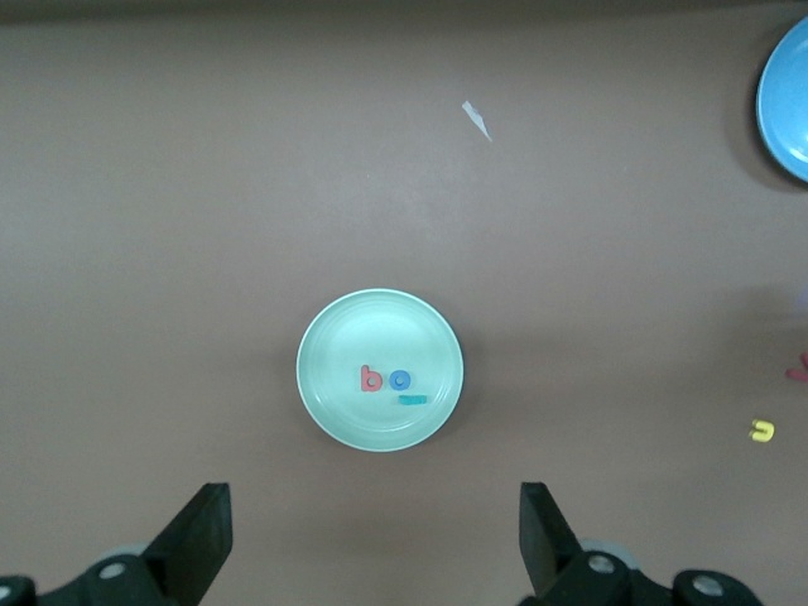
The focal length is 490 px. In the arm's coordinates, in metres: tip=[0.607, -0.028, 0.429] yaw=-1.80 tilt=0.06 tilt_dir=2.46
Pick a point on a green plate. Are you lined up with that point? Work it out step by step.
Green plate: pixel (327, 328)
Going straight down, the gripper lands at: (408, 311)
Offset right in the picture ≈ -0.098 m
Offset up in the picture ≈ -0.020 m
Picture right, in the arm's axes = (cos(yaw), sin(yaw)) = (cos(-1.80), sin(-1.80)) = (-0.227, -0.974)
Picture up, in the arm's axes = (-sin(yaw), cos(yaw)) = (0.974, -0.227)
Move = offset right × picture right + offset up × picture up = -0.098 × (-0.227, -0.974) + (-0.020) × (0.974, -0.227) = (0.003, 0.100) m
Target = tip + move = (0.607, -0.028) + (0.003, 0.100) = (0.610, 0.072) m
Distance to move = √(0.003² + 0.100²) = 0.100 m
Lined up (within 0.02 m)? 0.100 ≥ 0.02, so no
